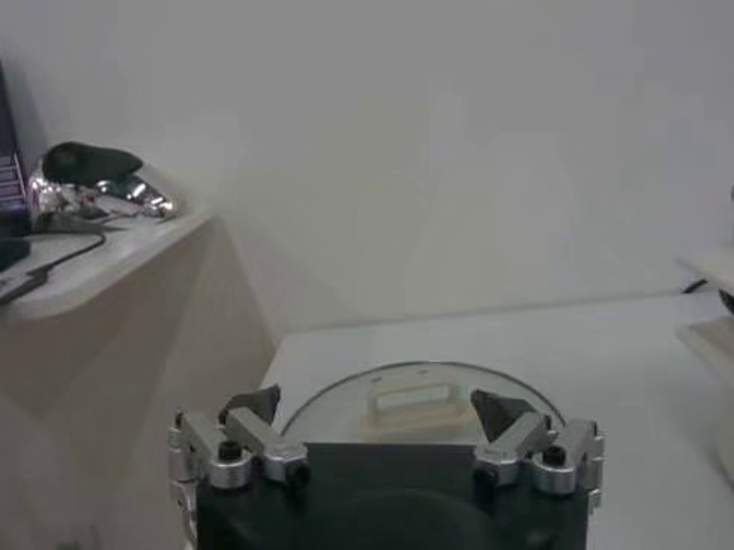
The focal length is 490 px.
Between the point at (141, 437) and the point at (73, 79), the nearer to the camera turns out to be the point at (73, 79).
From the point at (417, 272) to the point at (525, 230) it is 158 millimetres.
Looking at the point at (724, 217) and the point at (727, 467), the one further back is the point at (724, 217).
